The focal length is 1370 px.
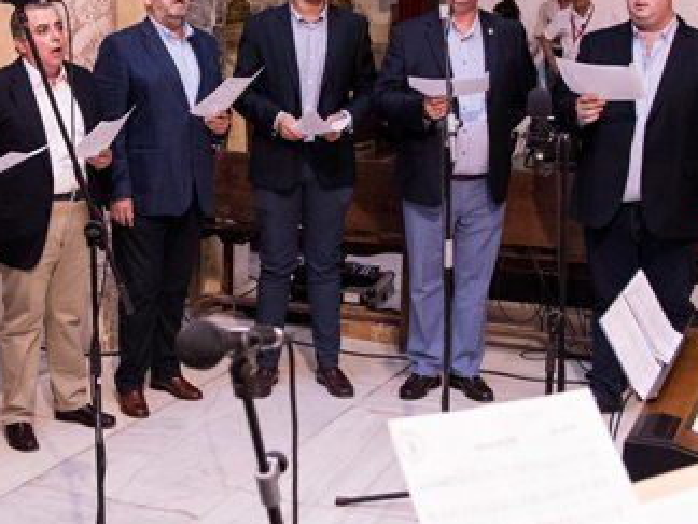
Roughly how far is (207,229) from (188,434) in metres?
1.81

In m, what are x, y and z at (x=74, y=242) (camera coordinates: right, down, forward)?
(-1.16, -0.08, 5.70)

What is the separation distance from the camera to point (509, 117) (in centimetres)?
612

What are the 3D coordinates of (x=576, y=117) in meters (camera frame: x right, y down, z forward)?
(0.93, -0.60, 5.69)

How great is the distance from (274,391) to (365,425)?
1.97 feet

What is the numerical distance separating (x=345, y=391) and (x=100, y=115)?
5.55ft

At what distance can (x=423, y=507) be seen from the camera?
1.65 meters

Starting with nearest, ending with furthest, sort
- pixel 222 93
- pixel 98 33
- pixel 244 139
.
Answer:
1. pixel 222 93
2. pixel 98 33
3. pixel 244 139

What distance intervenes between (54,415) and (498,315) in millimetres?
2821

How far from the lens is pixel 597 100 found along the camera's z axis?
216 inches

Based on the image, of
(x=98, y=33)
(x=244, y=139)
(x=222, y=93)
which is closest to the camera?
(x=222, y=93)

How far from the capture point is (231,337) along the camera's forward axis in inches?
81.6

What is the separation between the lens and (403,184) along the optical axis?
6.20 m

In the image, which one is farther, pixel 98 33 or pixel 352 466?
pixel 98 33

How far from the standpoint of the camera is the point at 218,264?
805 centimetres

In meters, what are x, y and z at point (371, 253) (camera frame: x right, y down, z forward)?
(0.12, -0.05, 7.49)

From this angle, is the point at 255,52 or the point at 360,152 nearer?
the point at 255,52

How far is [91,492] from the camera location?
5213 millimetres

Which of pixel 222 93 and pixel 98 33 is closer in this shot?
pixel 222 93

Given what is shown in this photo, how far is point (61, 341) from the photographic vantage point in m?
5.83

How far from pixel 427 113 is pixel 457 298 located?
3.20ft

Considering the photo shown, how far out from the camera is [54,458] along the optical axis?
5.55 meters

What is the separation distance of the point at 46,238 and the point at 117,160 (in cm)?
52
